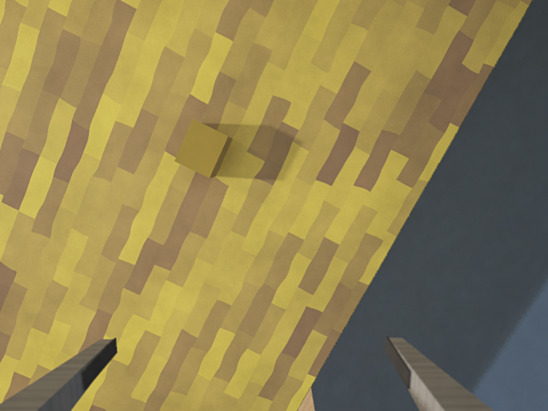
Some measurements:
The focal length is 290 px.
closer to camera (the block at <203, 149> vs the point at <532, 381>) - The block at <203, 149>.
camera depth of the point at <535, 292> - 44.5 centimetres.
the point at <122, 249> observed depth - 29.7 centimetres.
